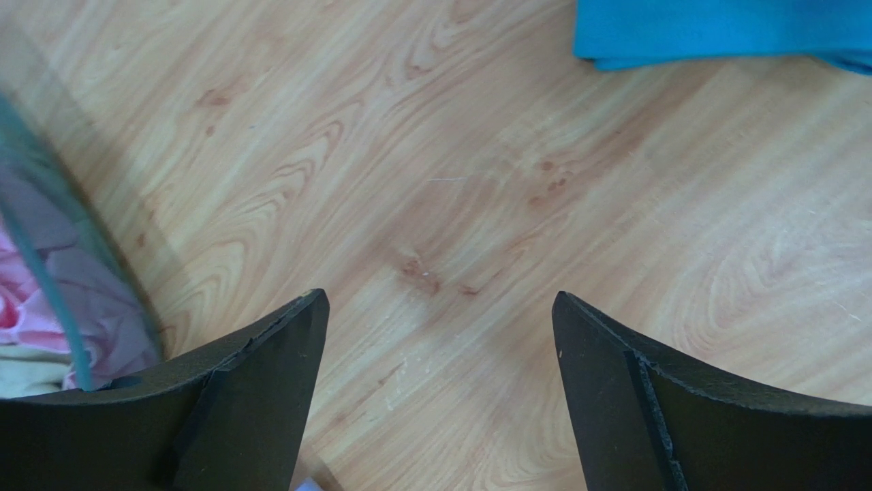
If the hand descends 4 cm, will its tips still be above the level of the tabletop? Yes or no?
Yes.
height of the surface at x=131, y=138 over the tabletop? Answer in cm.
0.0
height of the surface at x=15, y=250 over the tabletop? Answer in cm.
7.5
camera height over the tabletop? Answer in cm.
23.6
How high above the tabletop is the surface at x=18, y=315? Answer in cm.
8.2
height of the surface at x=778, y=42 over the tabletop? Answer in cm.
1.5
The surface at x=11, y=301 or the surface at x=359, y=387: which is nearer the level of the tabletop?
surface at x=359, y=387
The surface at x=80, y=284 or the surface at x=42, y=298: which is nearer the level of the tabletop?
surface at x=80, y=284
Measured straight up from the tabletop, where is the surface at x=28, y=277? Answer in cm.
7.2
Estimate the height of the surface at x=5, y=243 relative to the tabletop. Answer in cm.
7.9
